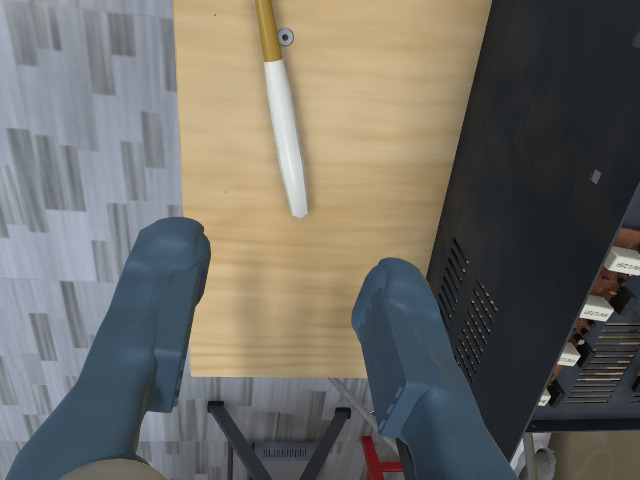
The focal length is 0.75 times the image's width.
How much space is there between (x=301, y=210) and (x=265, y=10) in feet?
0.336

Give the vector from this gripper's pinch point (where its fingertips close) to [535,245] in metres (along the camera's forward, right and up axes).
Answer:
(0.064, 0.091, 0.007)

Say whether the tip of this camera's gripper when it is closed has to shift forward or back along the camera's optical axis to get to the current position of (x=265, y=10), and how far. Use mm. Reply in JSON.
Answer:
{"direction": "forward", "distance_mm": 94}

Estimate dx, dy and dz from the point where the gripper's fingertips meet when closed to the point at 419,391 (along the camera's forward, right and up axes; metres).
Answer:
(-0.030, 0.028, -0.019)

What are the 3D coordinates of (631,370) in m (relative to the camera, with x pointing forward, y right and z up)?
(0.375, 0.241, -0.101)

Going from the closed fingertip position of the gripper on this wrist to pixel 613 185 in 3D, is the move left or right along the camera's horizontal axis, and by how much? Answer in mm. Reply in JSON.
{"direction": "right", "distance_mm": 96}

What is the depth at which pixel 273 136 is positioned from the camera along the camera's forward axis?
0.254 metres

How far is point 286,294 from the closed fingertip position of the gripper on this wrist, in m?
0.190

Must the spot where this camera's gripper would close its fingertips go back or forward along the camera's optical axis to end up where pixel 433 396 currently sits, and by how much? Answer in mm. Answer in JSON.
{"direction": "back", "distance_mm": 31}

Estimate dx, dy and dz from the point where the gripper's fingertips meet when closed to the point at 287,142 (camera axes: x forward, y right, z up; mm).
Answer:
(125, -8, 59)

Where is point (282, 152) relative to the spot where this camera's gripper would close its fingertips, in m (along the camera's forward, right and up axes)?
(0.129, -0.011, 0.055)

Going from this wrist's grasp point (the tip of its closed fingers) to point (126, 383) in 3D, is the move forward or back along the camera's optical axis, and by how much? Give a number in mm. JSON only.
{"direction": "back", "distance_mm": 47}

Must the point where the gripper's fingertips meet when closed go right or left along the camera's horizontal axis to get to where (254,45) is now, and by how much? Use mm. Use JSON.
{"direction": "left", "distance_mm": 22}

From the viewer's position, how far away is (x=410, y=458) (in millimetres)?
337

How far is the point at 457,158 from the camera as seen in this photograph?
26.4cm

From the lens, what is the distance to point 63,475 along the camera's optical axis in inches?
2.43

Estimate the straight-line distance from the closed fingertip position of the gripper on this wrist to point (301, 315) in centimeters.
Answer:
20.2

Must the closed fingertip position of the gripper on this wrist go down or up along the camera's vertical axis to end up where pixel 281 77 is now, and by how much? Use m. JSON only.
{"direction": "up", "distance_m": 0.087}
